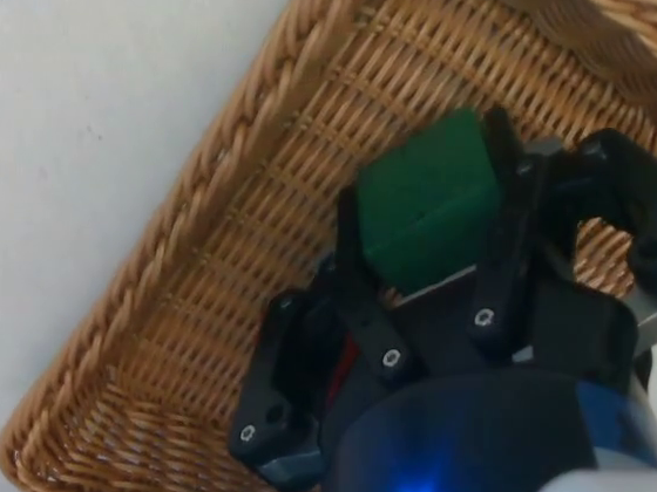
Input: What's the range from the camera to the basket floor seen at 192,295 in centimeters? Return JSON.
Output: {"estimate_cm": 31.4}
